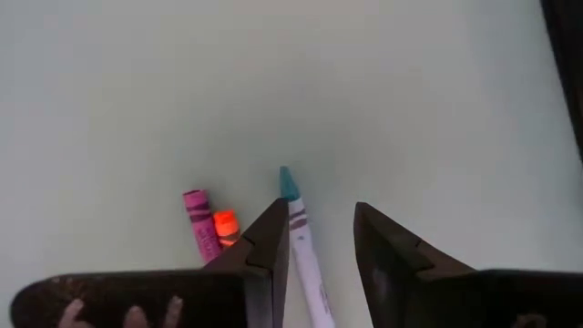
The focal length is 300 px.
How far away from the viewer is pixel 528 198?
11.2 centimetres

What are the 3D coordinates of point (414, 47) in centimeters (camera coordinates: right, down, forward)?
(4.0, -4.0, 9.9)

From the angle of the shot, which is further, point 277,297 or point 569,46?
point 569,46

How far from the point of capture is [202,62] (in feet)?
0.302

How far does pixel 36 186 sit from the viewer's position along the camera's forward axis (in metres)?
0.091

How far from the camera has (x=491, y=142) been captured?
10.7 cm

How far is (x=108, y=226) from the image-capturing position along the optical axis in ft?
0.312

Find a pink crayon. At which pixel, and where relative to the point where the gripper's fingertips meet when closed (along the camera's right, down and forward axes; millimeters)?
[199,221], offset (-42, 0, -13)

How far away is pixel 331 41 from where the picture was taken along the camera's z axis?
9.6 centimetres

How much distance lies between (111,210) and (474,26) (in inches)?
5.37

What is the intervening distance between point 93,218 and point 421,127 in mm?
114

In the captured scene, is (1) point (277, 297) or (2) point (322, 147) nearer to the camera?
(1) point (277, 297)

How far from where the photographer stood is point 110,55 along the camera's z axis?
0.089m

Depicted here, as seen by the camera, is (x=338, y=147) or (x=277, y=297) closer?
(x=277, y=297)

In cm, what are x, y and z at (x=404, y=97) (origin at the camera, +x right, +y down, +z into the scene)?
(3.7, -2.3, 10.1)

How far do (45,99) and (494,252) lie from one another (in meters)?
0.164

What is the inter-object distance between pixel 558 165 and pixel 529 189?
15 mm

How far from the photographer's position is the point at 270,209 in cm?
9.4

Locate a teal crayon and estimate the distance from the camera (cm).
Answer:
(301, 233), 10.0 cm
